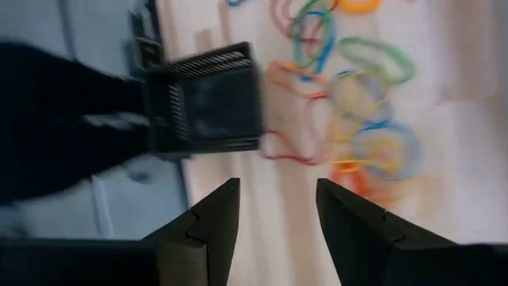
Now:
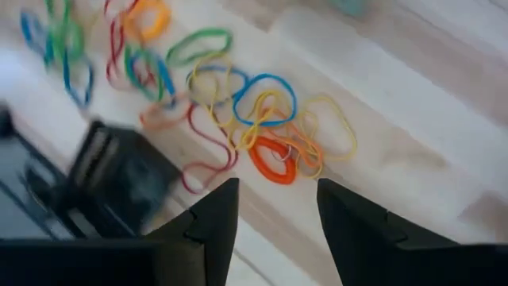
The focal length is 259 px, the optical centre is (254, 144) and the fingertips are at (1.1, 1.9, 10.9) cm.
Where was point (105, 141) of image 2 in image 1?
[231, 60]
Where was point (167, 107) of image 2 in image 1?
[301, 77]
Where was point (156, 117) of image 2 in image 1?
[284, 75]
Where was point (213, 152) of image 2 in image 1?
[306, 143]
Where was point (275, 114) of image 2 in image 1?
[383, 164]
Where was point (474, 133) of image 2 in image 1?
out of view
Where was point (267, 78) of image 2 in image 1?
[404, 134]
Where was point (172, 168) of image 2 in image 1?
[259, 122]
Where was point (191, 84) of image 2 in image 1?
[341, 80]
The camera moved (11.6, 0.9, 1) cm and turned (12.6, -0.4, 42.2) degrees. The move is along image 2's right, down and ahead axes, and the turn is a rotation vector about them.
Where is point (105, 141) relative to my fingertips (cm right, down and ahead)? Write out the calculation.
Match in image 1: (231, 60)
Lens distortion: small
Without the rotation = (231, 60) rotated by (-12.6, 0.4, -42.2) degrees = (204, 150)
Shift in x = 204 - 105 = 99 px
Pixels from centre = 204 - 254 = -50 px
Depth = (focal length * move right - pixels from centre * move ahead) / shift = (259 * 11.6 - (-50) * 1) / 99 = (3004.4 - (-50)) / 99 = 3054.4 / 99 = 30.9 cm
Right of the camera: about -18.0 cm
Down from the camera: about -0.5 cm
From the fingertips = (right, down, depth) - fingertips = (-18.0, -0.5, 30.9) - (1.1, 1.9, 10.9) = (-19.1, -2.4, 20.0) cm
Between the fingers? no
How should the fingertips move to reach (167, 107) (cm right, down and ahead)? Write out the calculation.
Match in image 1: (301, 77)
Lens distortion: small
Without the rotation = (301, 77) rotated by (-12.6, 0.4, -42.2) degrees = (265, 117)
Shift in x = 265 - 167 = 98 px
Pixels from centre = 265 - 254 = 11 px
Depth = (focal length * move right - pixels from centre * move ahead) / shift = (259 * 11.6 - 11 * 1) / 98 = (3004.4 - 11) / 98 = 2993.4 / 98 = 30.5 cm
Right of the camera = (x - centre x) * depth / focal length = (167 - 254) * 30.5 / 259 = -10.2 cm
Down from the camera = (y - centre y) * depth / focal length = (107 - 144) * 30.5 / 259 = -4.4 cm
From the fingertips = (right, down, depth) - fingertips = (-10.2, -4.4, 30.5) - (1.1, 1.9, 10.9) = (-11.3, -6.3, 19.6) cm
Between the fingers? no
